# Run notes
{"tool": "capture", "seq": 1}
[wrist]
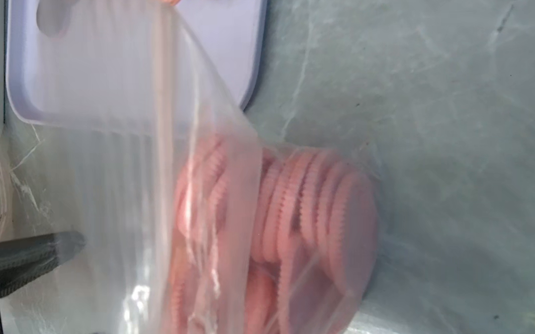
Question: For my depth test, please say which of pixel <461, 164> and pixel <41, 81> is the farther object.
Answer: Pixel <41, 81>.

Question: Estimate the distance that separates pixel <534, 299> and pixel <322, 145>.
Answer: 9.4 cm.

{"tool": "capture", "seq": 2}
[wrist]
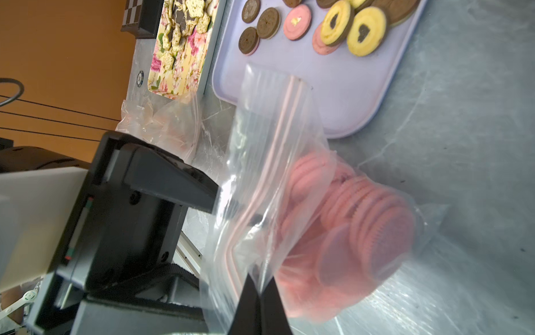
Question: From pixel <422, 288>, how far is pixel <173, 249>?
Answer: 18.2 cm.

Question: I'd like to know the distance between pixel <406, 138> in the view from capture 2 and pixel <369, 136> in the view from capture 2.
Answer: 2.5 cm.

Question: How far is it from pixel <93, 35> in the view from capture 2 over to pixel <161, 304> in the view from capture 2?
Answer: 72.9 cm.

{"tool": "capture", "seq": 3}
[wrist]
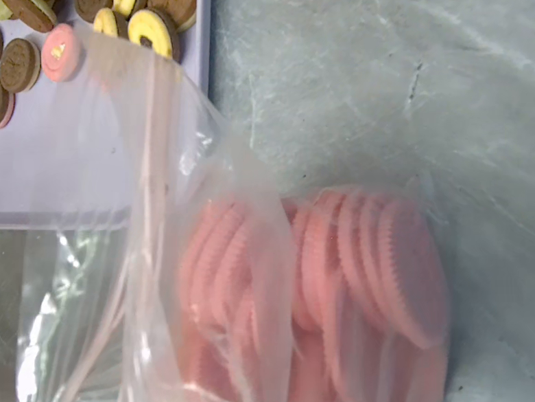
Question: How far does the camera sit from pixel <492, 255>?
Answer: 15.4 cm.

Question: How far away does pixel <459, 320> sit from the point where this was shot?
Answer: 15.8 cm.

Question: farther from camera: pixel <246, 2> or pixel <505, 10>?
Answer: Pixel <246, 2>.

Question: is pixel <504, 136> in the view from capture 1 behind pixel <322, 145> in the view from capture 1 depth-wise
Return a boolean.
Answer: False

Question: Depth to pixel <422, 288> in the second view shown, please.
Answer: 13.7 cm.

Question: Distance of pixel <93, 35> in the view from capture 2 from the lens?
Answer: 51.5 cm.

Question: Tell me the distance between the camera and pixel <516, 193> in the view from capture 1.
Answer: 13.3 cm.

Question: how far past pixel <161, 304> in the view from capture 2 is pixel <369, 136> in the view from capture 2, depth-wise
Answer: 6.2 cm.

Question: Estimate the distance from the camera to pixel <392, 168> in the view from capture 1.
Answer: 15.0 cm.

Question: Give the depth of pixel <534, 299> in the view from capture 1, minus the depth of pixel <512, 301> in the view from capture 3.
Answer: -2.1 cm.

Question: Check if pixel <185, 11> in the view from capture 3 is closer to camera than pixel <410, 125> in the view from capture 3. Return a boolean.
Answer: False

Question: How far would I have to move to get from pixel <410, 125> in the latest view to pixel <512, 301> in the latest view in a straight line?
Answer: 6.7 cm.

